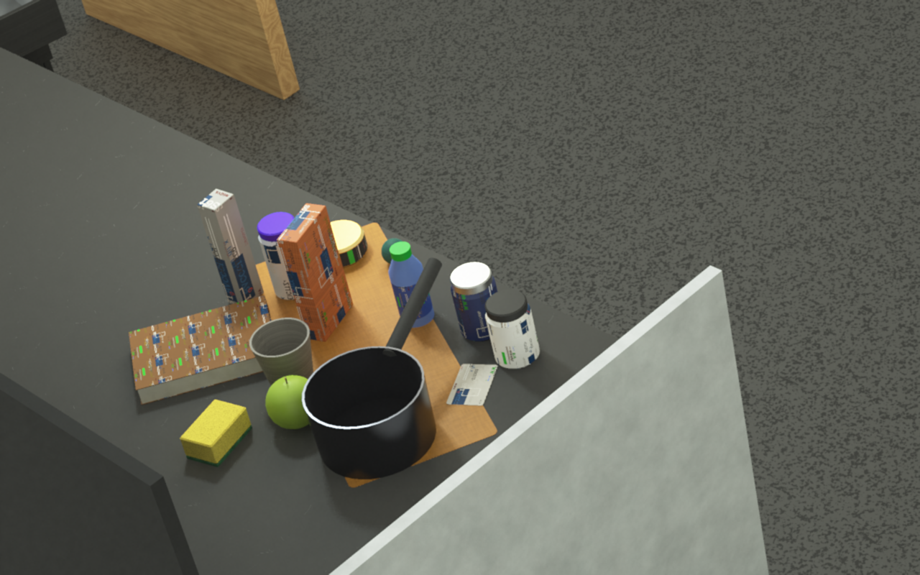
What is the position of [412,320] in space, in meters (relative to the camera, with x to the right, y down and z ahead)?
(-0.066, 0.047, 3.215)

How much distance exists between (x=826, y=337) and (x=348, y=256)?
1.062 meters

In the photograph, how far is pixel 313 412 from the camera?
3.166 m

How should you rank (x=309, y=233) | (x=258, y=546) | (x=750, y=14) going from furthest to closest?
(x=750, y=14)
(x=309, y=233)
(x=258, y=546)

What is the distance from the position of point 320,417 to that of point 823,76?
1978 millimetres

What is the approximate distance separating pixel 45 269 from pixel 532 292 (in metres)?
1.099

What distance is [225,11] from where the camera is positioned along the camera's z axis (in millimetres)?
5109

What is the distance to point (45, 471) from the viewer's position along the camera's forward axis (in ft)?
9.615

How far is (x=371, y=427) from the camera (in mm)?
3058

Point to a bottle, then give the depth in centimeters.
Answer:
[407, 281], 331.0 centimeters

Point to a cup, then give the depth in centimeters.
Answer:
(283, 348), 331.6 centimeters

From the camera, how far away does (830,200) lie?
4.466m

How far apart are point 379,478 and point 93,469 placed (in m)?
0.467

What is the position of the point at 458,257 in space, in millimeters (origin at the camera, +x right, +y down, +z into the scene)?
(-2, -59, 4552)

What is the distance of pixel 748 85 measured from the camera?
4835 millimetres

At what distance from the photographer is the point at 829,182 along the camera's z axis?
14.812ft

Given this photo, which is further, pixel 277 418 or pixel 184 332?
pixel 184 332

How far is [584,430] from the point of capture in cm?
290.7
